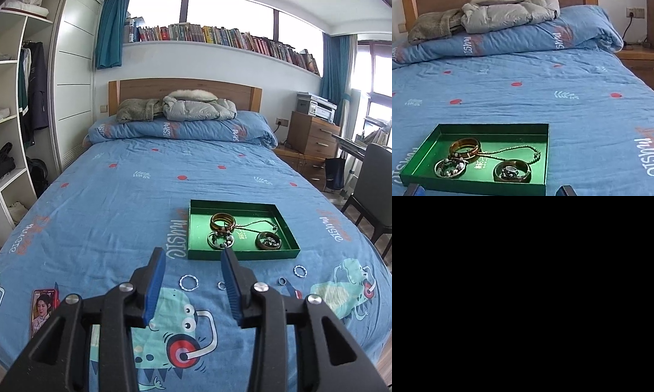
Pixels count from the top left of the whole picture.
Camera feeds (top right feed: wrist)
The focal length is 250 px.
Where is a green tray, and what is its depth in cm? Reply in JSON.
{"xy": [424, 157], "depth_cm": 59.3}
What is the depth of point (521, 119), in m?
0.719
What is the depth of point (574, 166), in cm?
49.7
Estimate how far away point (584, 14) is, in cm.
141.5
